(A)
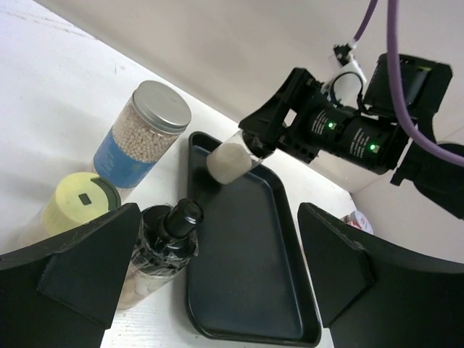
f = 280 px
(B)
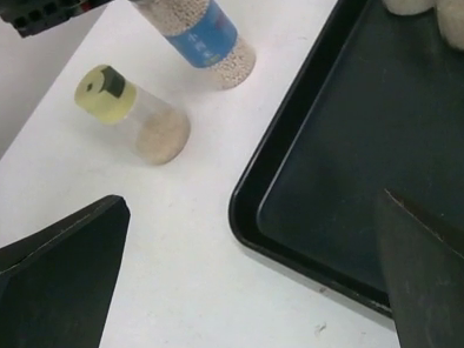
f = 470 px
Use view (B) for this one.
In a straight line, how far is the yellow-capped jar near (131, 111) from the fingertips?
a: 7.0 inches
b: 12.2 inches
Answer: b
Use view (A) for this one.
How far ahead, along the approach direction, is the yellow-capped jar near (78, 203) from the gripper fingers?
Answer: 1.2 inches
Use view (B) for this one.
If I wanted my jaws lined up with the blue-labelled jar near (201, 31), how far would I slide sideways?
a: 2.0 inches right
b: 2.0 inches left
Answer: b
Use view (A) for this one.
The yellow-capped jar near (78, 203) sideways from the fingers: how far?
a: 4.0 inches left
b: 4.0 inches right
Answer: a
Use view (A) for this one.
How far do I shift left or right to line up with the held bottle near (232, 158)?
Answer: 0.5 inches right
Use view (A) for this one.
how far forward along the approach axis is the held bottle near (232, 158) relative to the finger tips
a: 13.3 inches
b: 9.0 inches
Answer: b
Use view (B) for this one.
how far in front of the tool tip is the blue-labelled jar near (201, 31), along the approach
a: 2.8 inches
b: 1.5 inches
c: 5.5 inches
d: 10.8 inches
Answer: d
